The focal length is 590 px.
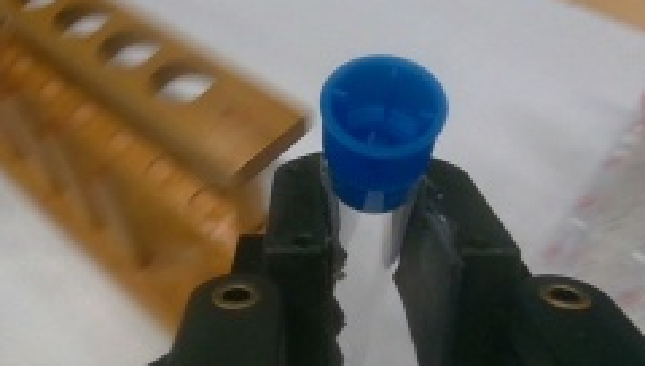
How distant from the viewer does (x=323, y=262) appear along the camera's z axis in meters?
0.075

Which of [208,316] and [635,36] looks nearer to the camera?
[208,316]

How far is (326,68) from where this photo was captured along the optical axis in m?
0.347

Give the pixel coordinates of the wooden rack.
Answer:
(103, 106)

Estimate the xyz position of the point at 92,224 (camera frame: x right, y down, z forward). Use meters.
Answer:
(-0.098, 0.018, 0.246)

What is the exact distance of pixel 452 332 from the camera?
78 millimetres

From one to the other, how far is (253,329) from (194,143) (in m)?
0.130

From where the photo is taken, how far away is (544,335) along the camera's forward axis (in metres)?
0.064

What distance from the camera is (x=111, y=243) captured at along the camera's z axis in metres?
0.245

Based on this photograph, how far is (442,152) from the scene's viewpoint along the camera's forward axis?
30.4 cm

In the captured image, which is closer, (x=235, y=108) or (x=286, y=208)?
(x=286, y=208)

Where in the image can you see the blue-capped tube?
(382,135)

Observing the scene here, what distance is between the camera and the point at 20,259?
0.842 ft

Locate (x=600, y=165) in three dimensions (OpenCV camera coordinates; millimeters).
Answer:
(141, -9, 299)

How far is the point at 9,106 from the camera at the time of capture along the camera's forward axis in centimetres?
22.0

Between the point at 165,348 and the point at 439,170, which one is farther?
the point at 165,348

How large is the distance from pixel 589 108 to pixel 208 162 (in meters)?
0.235

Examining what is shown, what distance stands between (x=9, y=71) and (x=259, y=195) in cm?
19.0

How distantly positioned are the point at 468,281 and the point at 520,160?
242 millimetres
